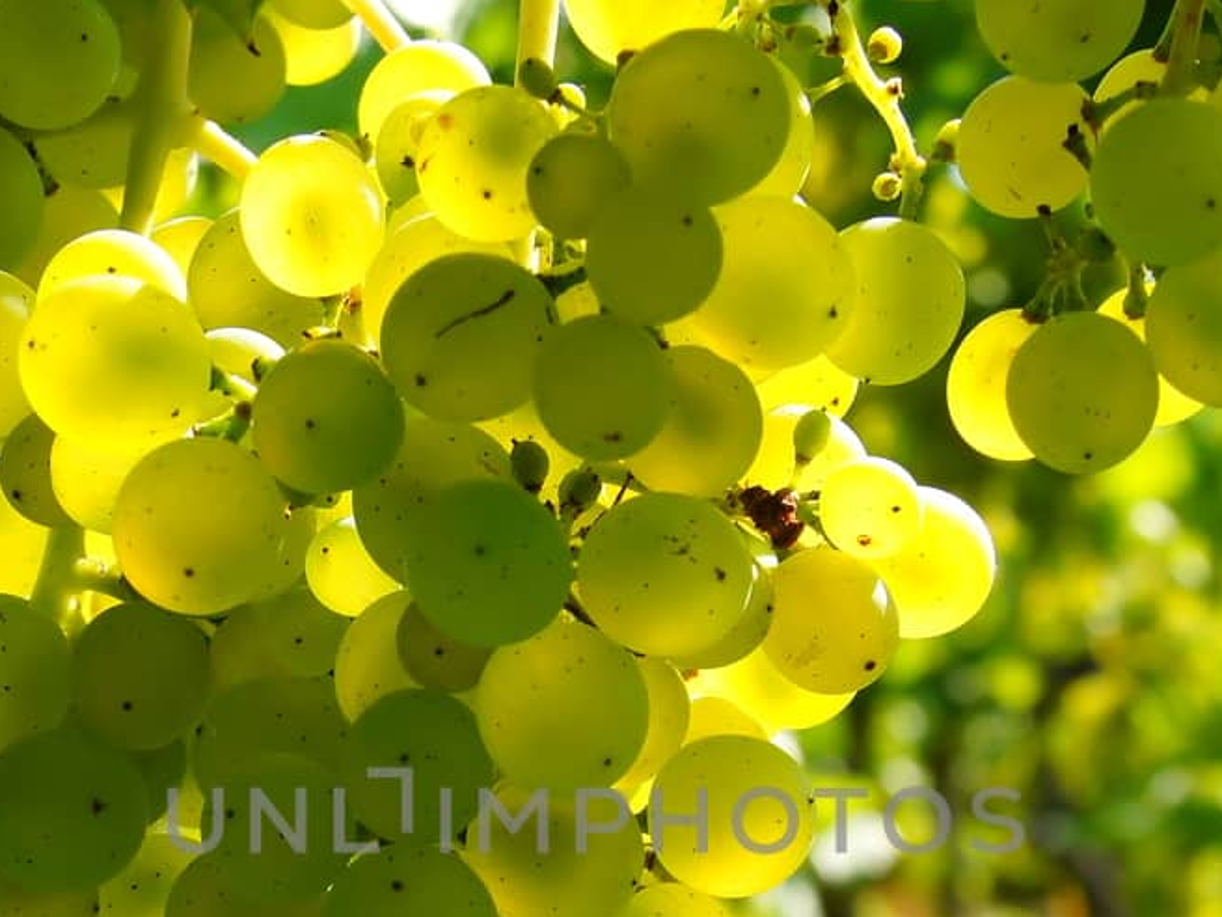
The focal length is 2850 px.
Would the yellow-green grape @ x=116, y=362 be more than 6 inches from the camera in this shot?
yes
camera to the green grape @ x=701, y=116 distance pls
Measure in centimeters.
Roughly 23 centimeters from the viewpoint.
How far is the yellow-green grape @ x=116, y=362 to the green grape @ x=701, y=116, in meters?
It's about 0.05 meters.
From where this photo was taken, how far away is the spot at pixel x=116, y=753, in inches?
Somewhere near 10 inches.
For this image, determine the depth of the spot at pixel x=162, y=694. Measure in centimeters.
Roughly 25 centimeters from the viewpoint.
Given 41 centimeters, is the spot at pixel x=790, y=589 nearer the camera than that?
yes
